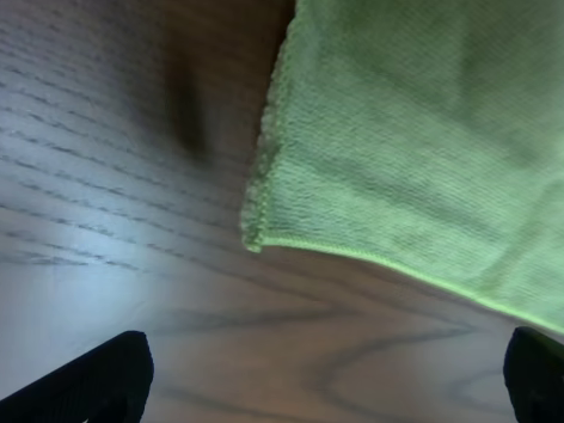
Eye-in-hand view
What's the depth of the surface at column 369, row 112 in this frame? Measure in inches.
5.6 in
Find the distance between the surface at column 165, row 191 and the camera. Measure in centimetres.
14.1 cm
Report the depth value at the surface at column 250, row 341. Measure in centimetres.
18.0 cm
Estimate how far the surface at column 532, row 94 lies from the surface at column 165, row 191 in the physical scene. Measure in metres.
0.151 m
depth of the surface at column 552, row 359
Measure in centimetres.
7.1 cm
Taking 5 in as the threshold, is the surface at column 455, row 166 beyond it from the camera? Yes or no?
yes
